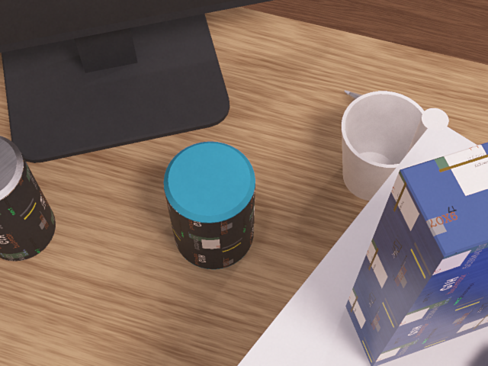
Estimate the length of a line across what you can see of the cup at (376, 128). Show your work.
Physical size ≈ 10.3 cm
Edges: (351, 192), (392, 92)
Size in pixels = √((392 - 351)² + (192 - 92)²) = 108 px
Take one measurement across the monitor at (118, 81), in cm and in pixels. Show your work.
Physical size ≈ 22.5 cm
Edges: (4, 81), (223, 81)
Size in pixels = 223 - 4 = 219 px
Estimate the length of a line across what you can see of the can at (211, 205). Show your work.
Physical size ≈ 7.0 cm
Edges: (167, 205), (254, 205)
Size in pixels = 254 - 167 = 87 px
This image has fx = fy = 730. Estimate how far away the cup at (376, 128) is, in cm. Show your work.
Depth = focal length · physical size / size in pixels = 730 · 10.3 / 108 = 69.6 cm
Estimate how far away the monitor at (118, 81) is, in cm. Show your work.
Depth = focal length · physical size / size in pixels = 730 · 22.5 / 219 = 75.0 cm
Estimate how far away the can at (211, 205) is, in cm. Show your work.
Depth = focal length · physical size / size in pixels = 730 · 7.0 / 87 = 58.7 cm
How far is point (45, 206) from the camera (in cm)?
64.3
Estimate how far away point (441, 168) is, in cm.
27.4
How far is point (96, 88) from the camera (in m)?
0.74
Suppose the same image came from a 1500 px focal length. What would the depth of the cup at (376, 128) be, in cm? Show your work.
Depth = focal length · physical size / size in pixels = 1500 · 10.3 / 108 = 143.1 cm
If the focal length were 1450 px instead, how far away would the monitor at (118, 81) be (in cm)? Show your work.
Depth = focal length · physical size / size in pixels = 1450 · 22.5 / 219 = 149.0 cm
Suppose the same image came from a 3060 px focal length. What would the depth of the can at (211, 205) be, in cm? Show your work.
Depth = focal length · physical size / size in pixels = 3060 · 7.0 / 87 = 246.2 cm
